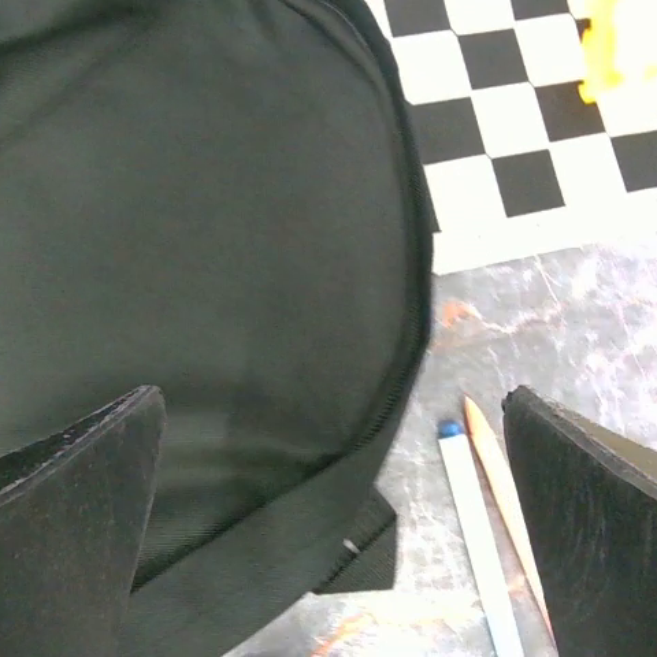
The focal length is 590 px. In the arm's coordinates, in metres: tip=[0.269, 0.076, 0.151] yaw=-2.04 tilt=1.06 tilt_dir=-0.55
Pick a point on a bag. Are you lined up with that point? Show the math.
Bag: pixel (95, 199)
Where the gripper would land, going straight down: (302, 410)
Offset right in the picture ≈ -0.083 m
Offset up in the picture ≈ 0.079 m
Picture right, in the arm's axes = (cos(yaw), sin(yaw)) = (cos(-2.04), sin(-2.04)) = (-0.452, -0.892)
Picture up, in the arm's axes = (-sin(yaw), cos(yaw)) = (0.892, -0.452)
Move = offset right * picture right + offset up * picture up = -0.083 * (-0.452, -0.892) + 0.079 * (0.892, -0.452) = (0.108, 0.038) m
Target = tip + move = (0.269, 0.076) + (0.108, 0.038) = (0.377, 0.114) m
Length of the move = sqrt(0.108^2 + 0.038^2) = 0.114 m
Lined up (within 0.02 m)? 0.114 >= 0.02, so no
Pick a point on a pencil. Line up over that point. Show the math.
Pencil: pixel (494, 464)
Where the gripper would land, going straight down: (302, 410)
Offset right in the picture ≈ 0.099 m
Offset up in the picture ≈ -0.026 m
Picture right, in the arm's axes = (cos(yaw), sin(yaw)) = (cos(-2.04), sin(-2.04)) = (-0.452, -0.892)
Picture up, in the arm's axes = (-sin(yaw), cos(yaw)) = (0.892, -0.452)
Move = offset right * picture right + offset up * picture up = 0.099 * (-0.452, -0.892) + (-0.026) * (0.892, -0.452) = (-0.068, -0.077) m
Target = tip + move = (0.269, 0.076) + (-0.068, -0.077) = (0.201, -0.001) m
Length of the move = sqrt((-0.068)^2 + (-0.077)^2) = 0.103 m
Lined up to begin with (within 0.02 m)? 0.103 >= 0.02, so no
